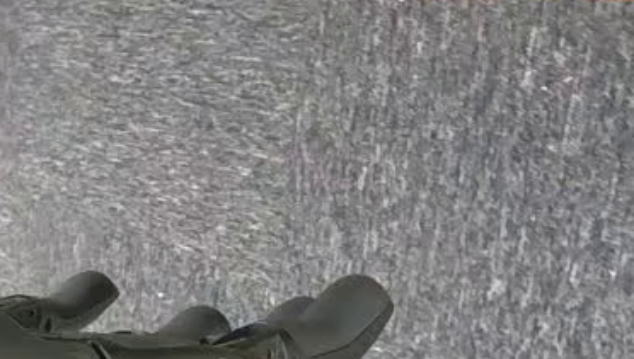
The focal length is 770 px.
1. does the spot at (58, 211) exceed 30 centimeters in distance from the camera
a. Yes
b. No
a.
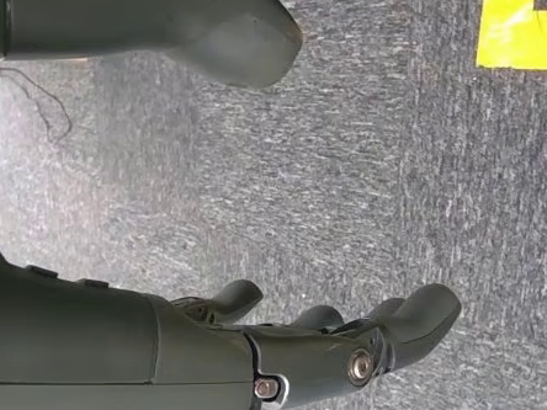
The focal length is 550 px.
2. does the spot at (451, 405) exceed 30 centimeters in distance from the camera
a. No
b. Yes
b.
